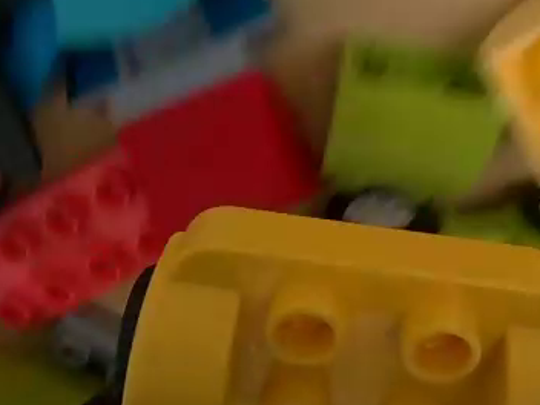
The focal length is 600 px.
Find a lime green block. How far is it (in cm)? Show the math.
Pixel: (416, 128)
Edges: (335, 109), (498, 140)
Span in pixels = sqrt((498 - 335)^2 + (140 - 109)^2) = 166 px
Physical span: about 3.4 cm
Distance from the camera = focal length * physical span / span in pixels = 600 * 3.4 / 166 = 12.3 cm
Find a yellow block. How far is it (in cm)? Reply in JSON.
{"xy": [338, 378], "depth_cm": 7.1}
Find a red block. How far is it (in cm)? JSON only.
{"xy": [79, 238], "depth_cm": 14.4}
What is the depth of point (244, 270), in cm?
6.8
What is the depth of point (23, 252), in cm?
14.7
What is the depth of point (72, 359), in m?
0.173
